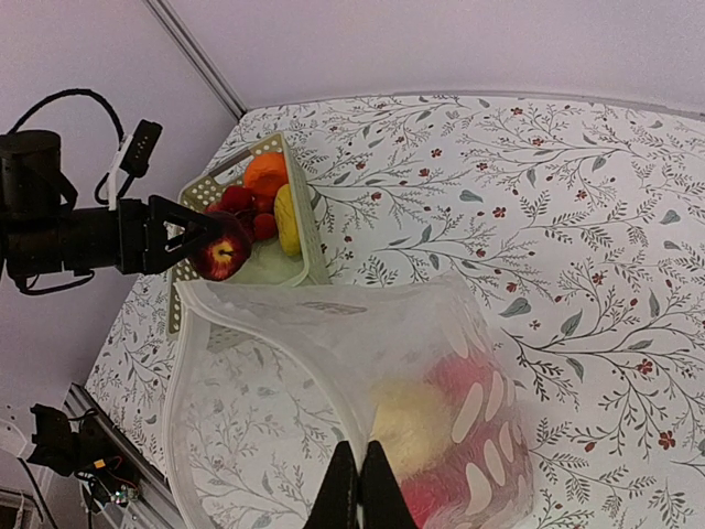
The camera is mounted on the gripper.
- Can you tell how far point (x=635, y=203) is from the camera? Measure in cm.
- I'd say 35.6 cm.
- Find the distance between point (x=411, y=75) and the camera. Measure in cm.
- Approximately 59.3 cm.
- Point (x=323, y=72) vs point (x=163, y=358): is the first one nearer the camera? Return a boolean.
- False
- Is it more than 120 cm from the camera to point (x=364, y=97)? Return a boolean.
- False
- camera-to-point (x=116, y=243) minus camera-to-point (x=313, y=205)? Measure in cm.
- I'd say -27.1 cm.
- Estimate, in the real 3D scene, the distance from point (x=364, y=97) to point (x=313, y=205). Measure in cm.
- Around 25.8 cm.
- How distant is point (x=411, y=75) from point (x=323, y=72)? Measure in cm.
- I get 17.8 cm.
